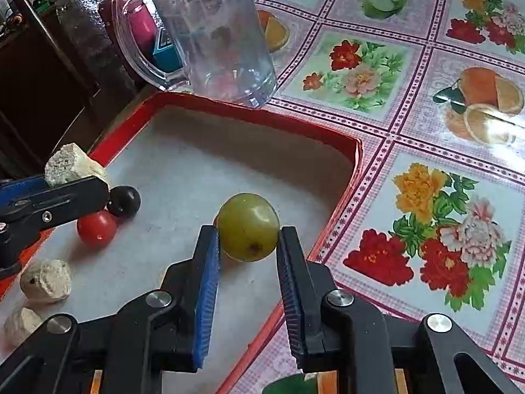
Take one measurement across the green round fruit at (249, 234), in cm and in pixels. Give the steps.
Actual size ≈ 2.7 cm
Edge pixels: (239, 193), (256, 260)
Size in pixels = √((256 - 239)² + (260 - 193)²) = 69 px
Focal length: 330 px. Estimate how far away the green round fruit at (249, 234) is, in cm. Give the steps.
Depth = focal length × actual size / size in pixels = 330 × 2.7 / 69 = 12.9 cm
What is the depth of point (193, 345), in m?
0.067
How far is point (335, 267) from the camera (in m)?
0.180
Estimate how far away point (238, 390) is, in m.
0.143
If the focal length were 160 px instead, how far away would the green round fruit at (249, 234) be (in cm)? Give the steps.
Depth = focal length × actual size / size in pixels = 160 × 2.7 / 69 = 6.3 cm
